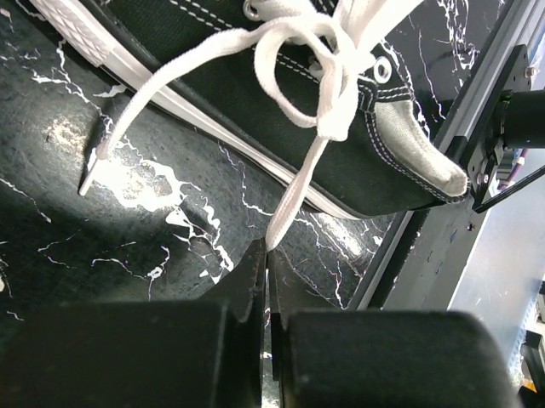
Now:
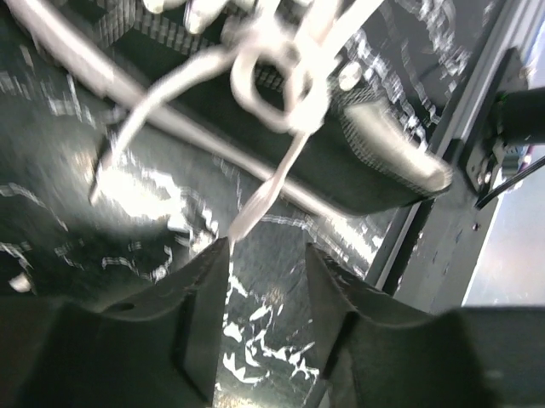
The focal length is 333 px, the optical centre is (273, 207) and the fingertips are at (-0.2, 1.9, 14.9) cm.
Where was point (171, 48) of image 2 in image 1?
[184, 19]
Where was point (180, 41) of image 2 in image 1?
[195, 12]
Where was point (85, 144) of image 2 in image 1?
[75, 126]
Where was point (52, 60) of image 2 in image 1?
[35, 12]
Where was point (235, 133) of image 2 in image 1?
[247, 124]
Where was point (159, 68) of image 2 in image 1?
[169, 47]
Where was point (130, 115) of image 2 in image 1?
[132, 97]
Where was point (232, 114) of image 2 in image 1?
[246, 104]
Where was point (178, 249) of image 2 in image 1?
[176, 247]
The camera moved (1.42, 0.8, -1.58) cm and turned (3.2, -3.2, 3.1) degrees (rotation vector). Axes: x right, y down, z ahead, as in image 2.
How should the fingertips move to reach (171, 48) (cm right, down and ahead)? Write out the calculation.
Same point in image 1: (184, 19)
Lens distortion: small
Corrected for the turn = (184, 19) rotated by (-3.2, 3.2, -3.1) degrees = (197, 49)
Parallax in x = 197 − 171 = 26 px
Pixels from centre = 197 − 273 = -76 px
Depth = (focal length × move right − pixels from centre × move ahead) ÷ parallax = (333 × 1.42 − (-76) × (-1.58)) ÷ 26 = (472.86 − 120.08) ÷ 26 = 352.78 ÷ 26 = 13.6 cm
Right of the camera = (x − centre x) × depth ÷ focal length = (171 − 273) × 13.6 ÷ 333 = -4.2 cm
Down from the camera = (y − centre y) × depth ÷ focal length = (48 − 207) × 13.6 ÷ 333 = -6.5 cm
Offset = (right, down, depth) − fingertips = (-4.2, -6.5, 13.6) − (-0.2, 1.9, 14.9) = (-4.0, -8.4, -1.3) cm
Between the fingers? no
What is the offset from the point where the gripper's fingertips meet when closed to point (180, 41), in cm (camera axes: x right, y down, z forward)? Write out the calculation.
Same point in image 1: (195, 12)
Lens distortion: small
Corrected for the turn = (195, 12) rotated by (-3.2, 3.2, -3.1) degrees = (207, 42)
Parallax in x = 207 − 180 = 27 px
Pixels from centre = 207 − 273 = -66 px
Depth = (focal length × move right − pixels from centre × move ahead) ÷ parallax = (333 × 1.42 − (-66) × (-1.58)) ÷ 27 = (472.86 − 104.28) ÷ 27 = 368.58 ÷ 27 = 13.7 cm
Right of the camera = (x − centre x) × depth ÷ focal length = (180 − 273) × 13.7 ÷ 333 = -3.8 cm
Down from the camera = (y − centre y) × depth ÷ focal length = (41 − 207) × 13.7 ÷ 333 = -6.8 cm
Offset = (right, down, depth) − fingertips = (-3.8, -6.8, 13.7) − (-0.2, 1.9, 14.9) = (-3.6, -8.7, -1.2) cm
Between the fingers? no
